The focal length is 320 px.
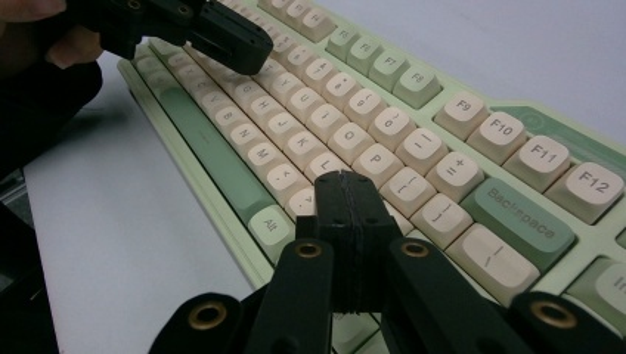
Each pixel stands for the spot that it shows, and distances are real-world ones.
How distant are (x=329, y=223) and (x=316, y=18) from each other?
16.9 centimetres

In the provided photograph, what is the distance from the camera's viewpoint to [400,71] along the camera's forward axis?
6.51 inches

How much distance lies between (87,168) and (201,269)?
126 mm

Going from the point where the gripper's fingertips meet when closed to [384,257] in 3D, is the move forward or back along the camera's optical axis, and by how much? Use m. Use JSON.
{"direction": "back", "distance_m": 0.042}

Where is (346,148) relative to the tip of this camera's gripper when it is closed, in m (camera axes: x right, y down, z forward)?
(0.007, -0.020, 0.040)

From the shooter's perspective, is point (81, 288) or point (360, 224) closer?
point (360, 224)

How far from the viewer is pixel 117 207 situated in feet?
0.647

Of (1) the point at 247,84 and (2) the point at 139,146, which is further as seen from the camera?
(2) the point at 139,146

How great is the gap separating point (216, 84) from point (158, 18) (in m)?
0.052

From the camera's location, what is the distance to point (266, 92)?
195 millimetres

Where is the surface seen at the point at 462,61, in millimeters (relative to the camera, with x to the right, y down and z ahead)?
(100, -77, 211)

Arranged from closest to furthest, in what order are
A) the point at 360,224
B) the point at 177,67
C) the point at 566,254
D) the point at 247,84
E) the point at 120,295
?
1. the point at 360,224
2. the point at 566,254
3. the point at 120,295
4. the point at 247,84
5. the point at 177,67

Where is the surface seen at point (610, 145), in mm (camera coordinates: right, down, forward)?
(124, -13, 132)

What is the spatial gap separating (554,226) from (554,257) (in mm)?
11

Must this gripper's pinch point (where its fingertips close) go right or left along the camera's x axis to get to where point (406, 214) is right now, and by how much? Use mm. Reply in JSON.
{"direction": "right", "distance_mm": 30}

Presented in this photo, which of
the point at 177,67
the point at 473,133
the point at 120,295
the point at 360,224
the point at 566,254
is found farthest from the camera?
the point at 177,67

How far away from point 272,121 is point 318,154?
34 mm

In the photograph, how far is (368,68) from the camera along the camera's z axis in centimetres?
17.7

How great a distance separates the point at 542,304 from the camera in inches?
2.10

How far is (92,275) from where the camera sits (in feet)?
0.572

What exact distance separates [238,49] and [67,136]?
17.3 cm

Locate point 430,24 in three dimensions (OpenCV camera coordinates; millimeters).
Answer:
(88, -114, 239)

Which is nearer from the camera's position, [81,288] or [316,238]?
[316,238]

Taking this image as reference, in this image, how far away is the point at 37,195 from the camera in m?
0.216

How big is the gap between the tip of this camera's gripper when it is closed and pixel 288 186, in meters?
0.040

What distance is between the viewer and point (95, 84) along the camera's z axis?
0.716 feet

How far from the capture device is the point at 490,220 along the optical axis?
0.394 ft
